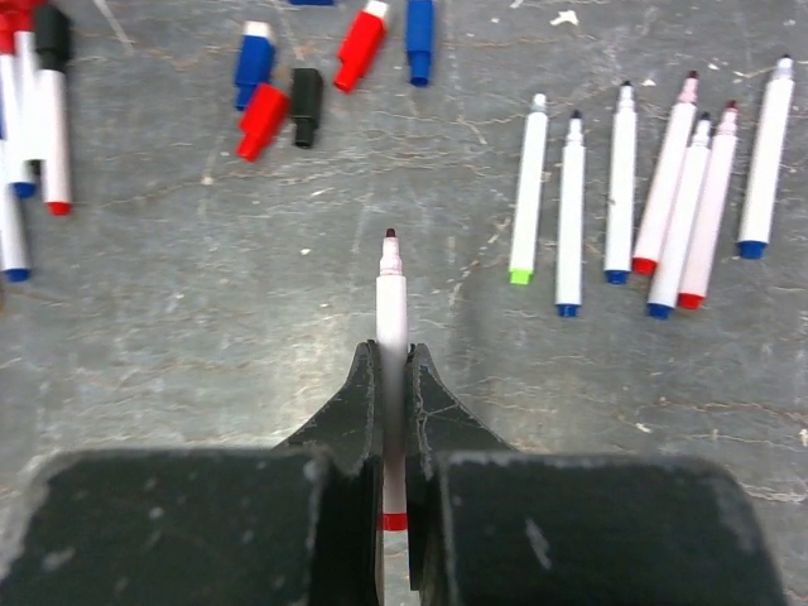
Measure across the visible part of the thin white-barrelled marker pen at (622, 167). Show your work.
Real span ≈ 8.6 cm
Edges: (616, 283), (628, 82)
Apparent span = sqrt((628 - 616)^2 + (283 - 82)^2) = 201 px
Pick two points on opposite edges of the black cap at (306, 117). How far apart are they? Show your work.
Real span ≈ 3.5 cm
Edges: (306, 68), (306, 148)
Apparent span = 148 - 68 = 80 px
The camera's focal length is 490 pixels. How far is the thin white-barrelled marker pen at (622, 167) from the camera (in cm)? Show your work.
Distance = focal length * real span / apparent span = 490 * 8.6 / 201 = 21.0 cm
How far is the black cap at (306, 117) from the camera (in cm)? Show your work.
Distance = focal length * real span / apparent span = 490 * 3.5 / 80 = 21.4 cm
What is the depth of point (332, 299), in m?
0.219
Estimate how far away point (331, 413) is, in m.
0.092
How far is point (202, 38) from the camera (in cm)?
23.9
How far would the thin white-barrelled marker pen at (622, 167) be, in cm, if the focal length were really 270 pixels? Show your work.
Distance = focal length * real span / apparent span = 270 * 8.6 / 201 = 11.6 cm
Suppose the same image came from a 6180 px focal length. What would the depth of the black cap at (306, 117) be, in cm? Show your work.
Distance = focal length * real span / apparent span = 6180 * 3.5 / 80 = 270.4 cm
